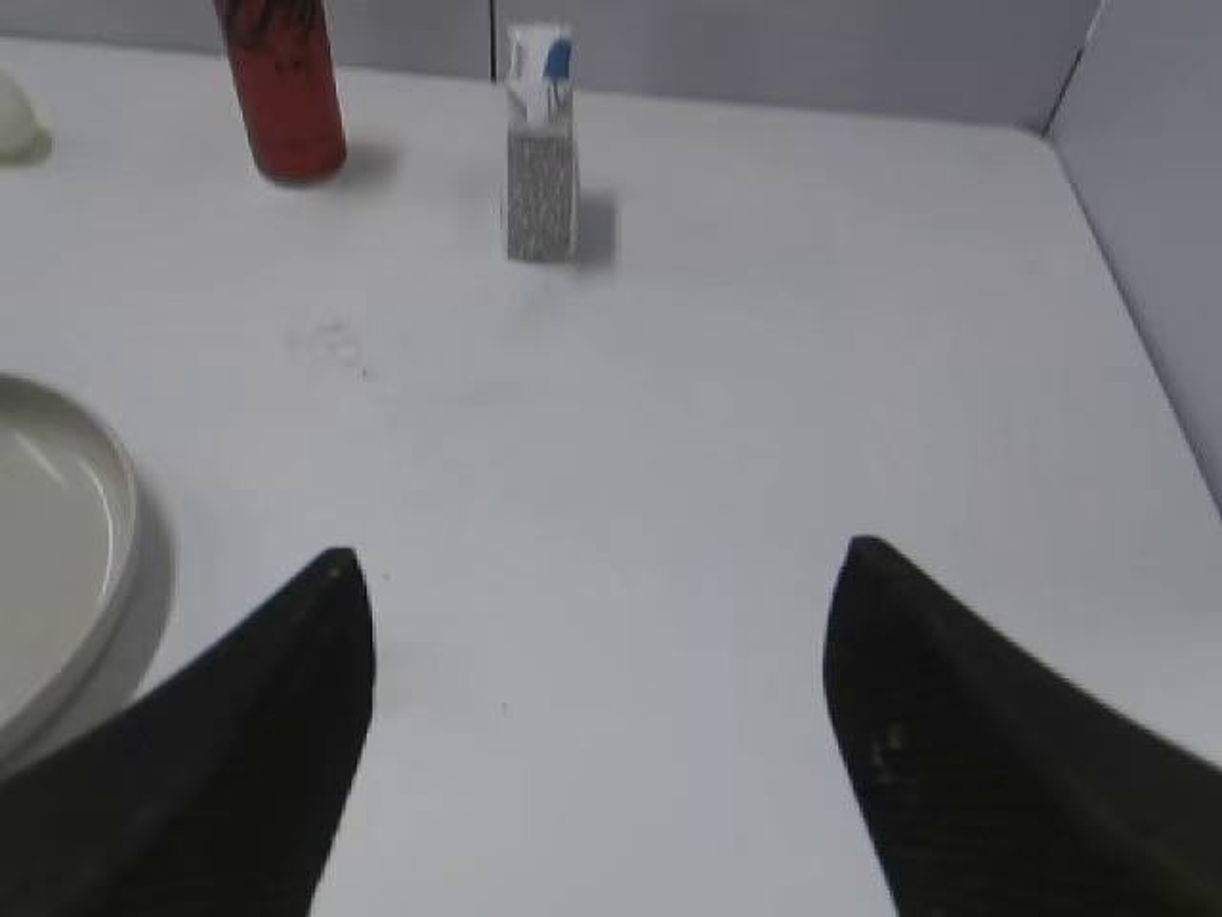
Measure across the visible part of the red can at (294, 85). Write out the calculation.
True span: about 5.3 cm
Edges: (239, 95), (333, 79)
Apparent span = sqrt((333 - 239)^2 + (95 - 79)^2) = 95 px
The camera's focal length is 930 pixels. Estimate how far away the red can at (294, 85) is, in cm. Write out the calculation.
Distance = focal length * true span / apparent span = 930 * 5.3 / 95 = 51.9 cm
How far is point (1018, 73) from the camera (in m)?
0.646
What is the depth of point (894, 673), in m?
0.099
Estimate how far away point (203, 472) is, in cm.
42.6
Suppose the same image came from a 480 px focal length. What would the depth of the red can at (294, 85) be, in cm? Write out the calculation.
Distance = focal length * true span / apparent span = 480 * 5.3 / 95 = 26.8 cm
